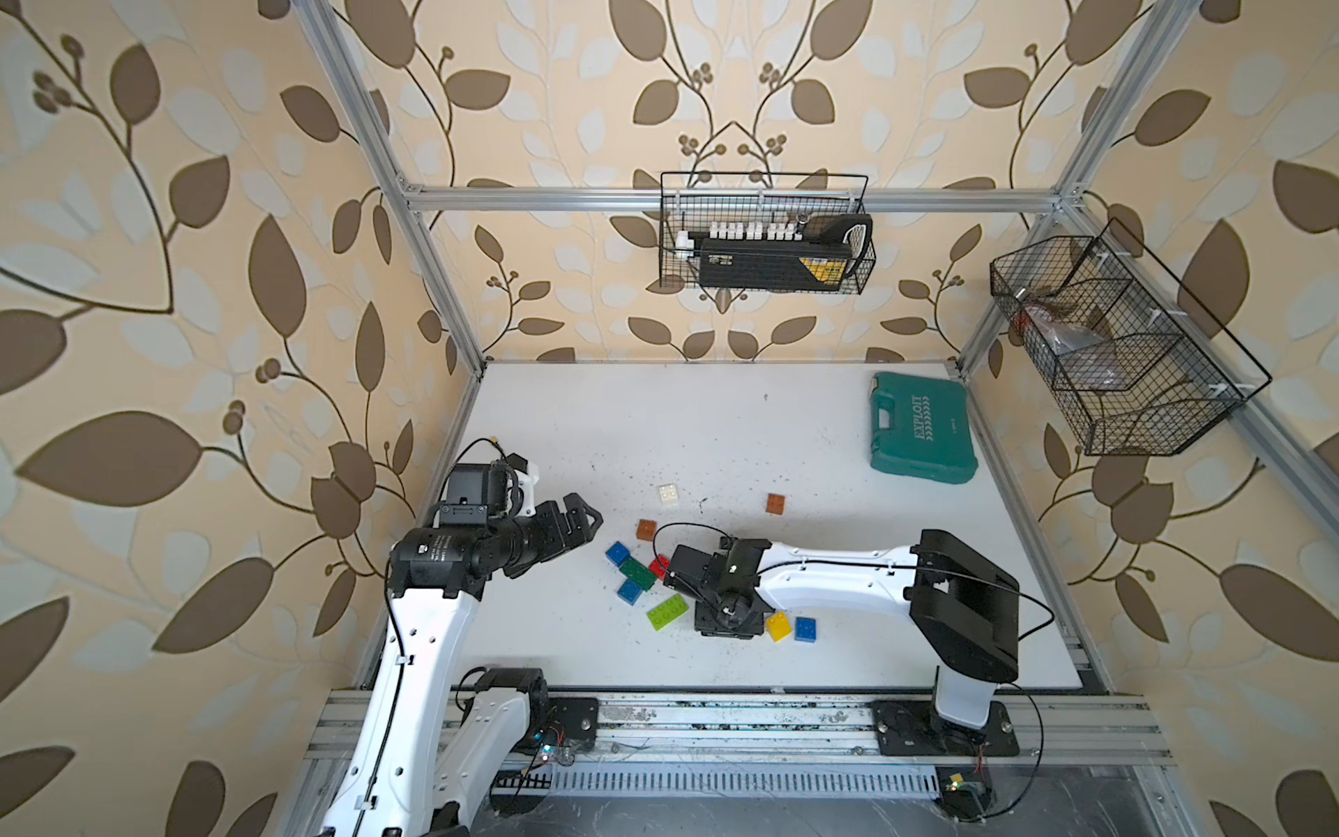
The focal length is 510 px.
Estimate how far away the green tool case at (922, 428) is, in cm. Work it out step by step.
Edges: (871, 428), (973, 428)
True size ≈ 20.8 cm
Apparent size = 973 − 871 = 102 px
Distance from the camera = focal length × true size ÷ apparent size = 510 × 20.8 ÷ 102 = 104.0 cm
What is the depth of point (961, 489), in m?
1.01
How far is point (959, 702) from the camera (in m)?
0.60
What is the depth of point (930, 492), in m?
1.01
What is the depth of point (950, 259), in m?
1.04
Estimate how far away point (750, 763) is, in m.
0.73
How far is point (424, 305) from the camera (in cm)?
106.5
